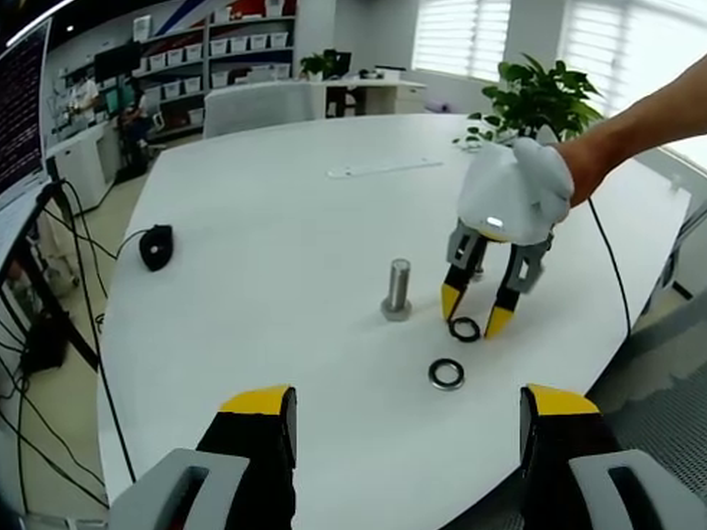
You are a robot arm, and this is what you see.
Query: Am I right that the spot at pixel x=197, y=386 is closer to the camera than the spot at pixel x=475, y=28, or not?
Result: yes
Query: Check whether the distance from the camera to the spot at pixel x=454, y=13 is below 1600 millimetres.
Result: no
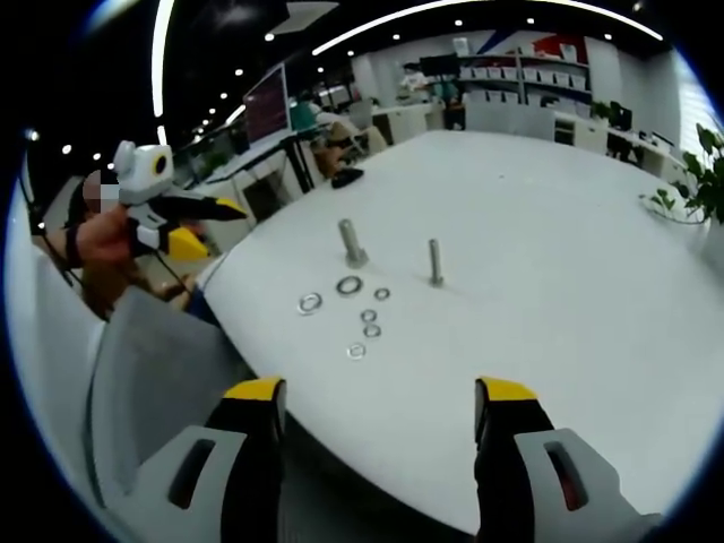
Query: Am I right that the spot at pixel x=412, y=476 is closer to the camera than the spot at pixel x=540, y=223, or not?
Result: yes
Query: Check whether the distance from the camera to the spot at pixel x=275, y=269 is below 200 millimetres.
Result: no
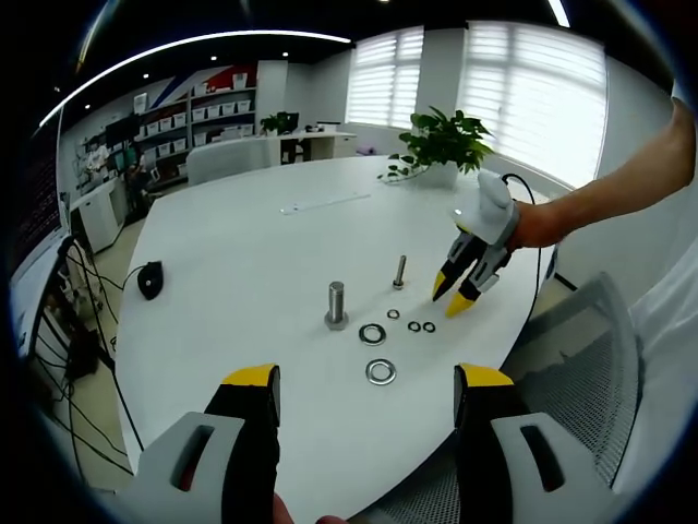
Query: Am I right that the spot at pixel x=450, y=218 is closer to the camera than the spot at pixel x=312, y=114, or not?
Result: yes
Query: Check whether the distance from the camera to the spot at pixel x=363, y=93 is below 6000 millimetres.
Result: yes
